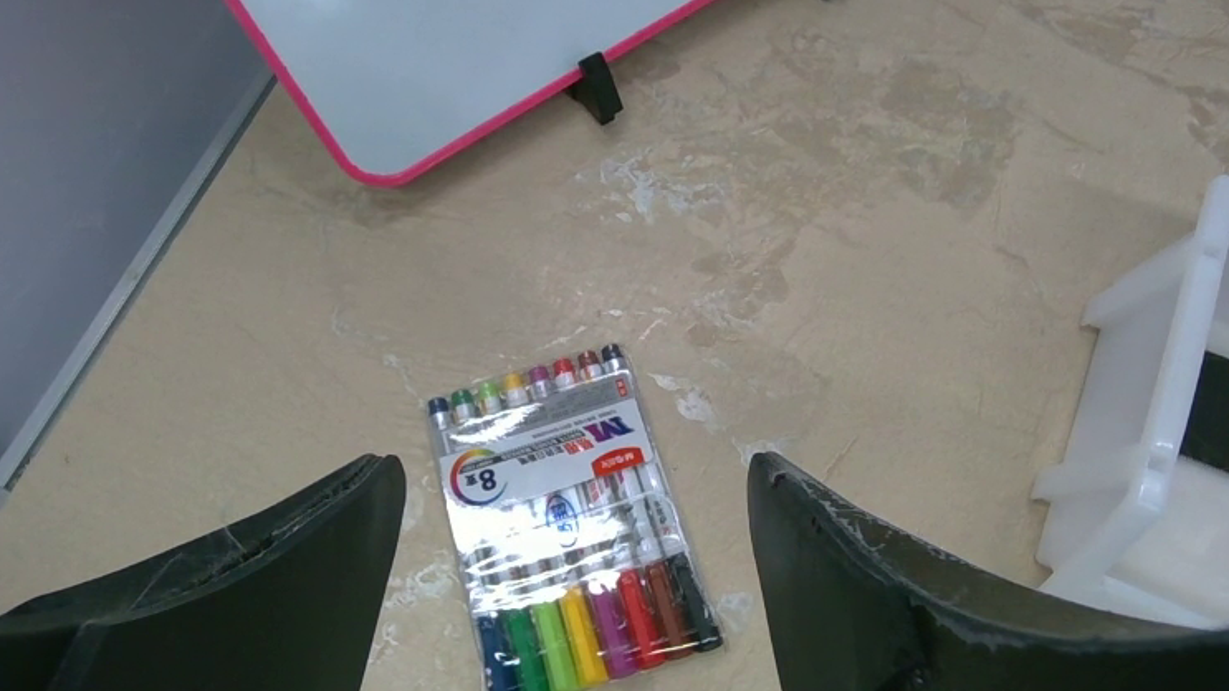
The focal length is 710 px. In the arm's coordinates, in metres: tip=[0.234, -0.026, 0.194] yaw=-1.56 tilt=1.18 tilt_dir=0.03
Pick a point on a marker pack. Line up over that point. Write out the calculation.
Marker pack: at (586, 599)
Going straight down, the gripper lands at: (607, 542)
Gap right in the image ≈ -0.008 m
Gap up in the image ≈ -0.024 m
Image right, in the arm's axes = (cos(yaw), sin(yaw)) = (cos(-1.56), sin(-1.56)) = (0.011, -1.000)
Image up, in the arm's axes = (-sin(yaw), cos(yaw)) = (1.000, 0.011)
Move = gap right × image right + gap up × image up = -0.008 × (0.011, -1.000) + (-0.024) × (1.000, 0.011) = (-0.024, 0.008) m
New position = tip + move = (0.234, -0.026) + (-0.024, 0.008) = (0.210, -0.018) m
Distance to move = √((-0.024)² + 0.008²) = 0.025 m
Lined up before the move (within 0.02 m)? 0.025 ≥ 0.02, so no
